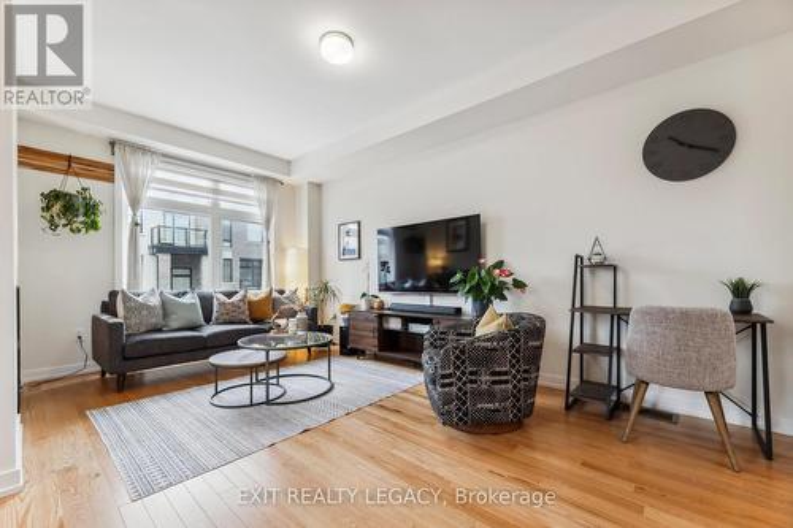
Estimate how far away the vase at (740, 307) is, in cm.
221.5
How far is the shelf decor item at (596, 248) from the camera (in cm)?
295.5
